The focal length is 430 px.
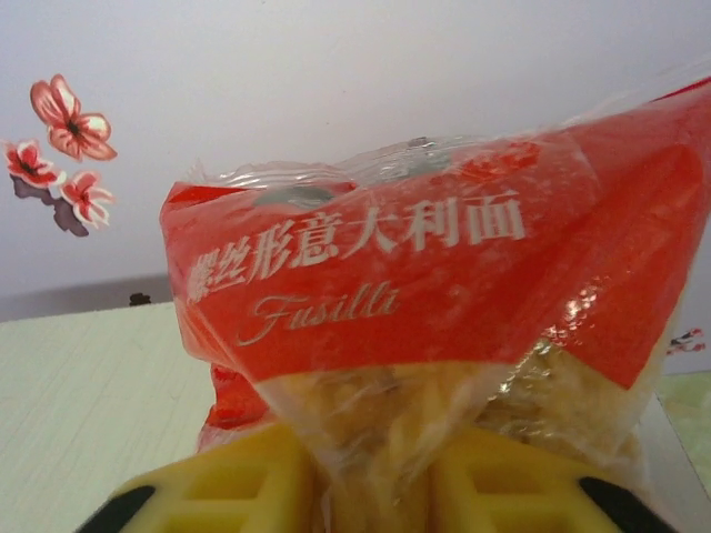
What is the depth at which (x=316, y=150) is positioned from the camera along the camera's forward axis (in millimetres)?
346

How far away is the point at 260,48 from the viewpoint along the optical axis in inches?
11.82

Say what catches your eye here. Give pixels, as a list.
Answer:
- red bag (368, 257)

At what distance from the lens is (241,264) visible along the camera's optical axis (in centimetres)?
9.9

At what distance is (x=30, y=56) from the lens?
311mm

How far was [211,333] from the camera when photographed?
0.300 ft

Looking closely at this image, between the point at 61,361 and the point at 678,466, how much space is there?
275 millimetres

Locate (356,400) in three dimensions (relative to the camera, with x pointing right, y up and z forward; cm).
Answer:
(0.0, -2.3, 7.5)

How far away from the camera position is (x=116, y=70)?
31.4cm

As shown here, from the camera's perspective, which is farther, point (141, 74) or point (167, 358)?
point (141, 74)

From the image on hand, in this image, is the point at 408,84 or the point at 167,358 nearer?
the point at 167,358

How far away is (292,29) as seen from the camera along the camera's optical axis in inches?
11.48

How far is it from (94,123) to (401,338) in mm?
362

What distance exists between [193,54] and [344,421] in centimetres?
31.4

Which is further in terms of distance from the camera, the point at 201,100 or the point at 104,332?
the point at 201,100

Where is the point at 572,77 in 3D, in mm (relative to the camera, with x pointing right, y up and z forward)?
(150, 133, 300)

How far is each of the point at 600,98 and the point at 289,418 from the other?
33.2cm

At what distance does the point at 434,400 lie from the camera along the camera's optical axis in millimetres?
74
